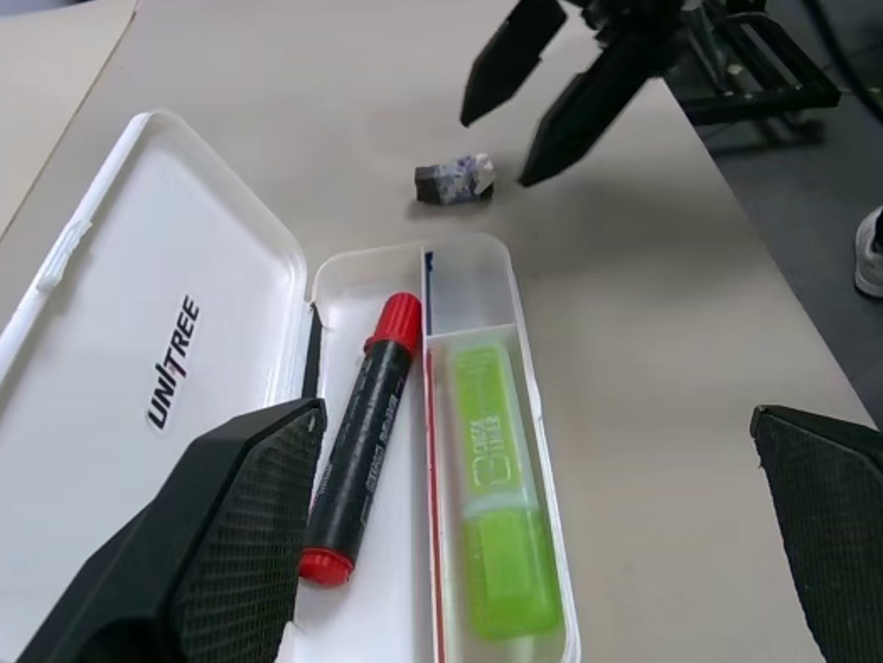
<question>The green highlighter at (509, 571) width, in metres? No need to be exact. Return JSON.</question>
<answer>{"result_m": 0.02}</answer>
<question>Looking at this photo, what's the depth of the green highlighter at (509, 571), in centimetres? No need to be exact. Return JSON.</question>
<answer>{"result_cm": 18}</answer>
